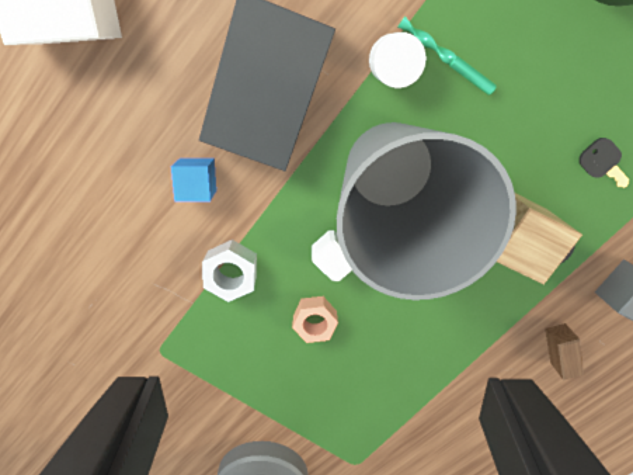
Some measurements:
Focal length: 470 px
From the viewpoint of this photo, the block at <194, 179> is 32.0 cm away.
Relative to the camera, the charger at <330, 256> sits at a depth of 34.0 cm.
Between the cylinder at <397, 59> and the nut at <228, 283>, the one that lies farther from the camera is the nut.
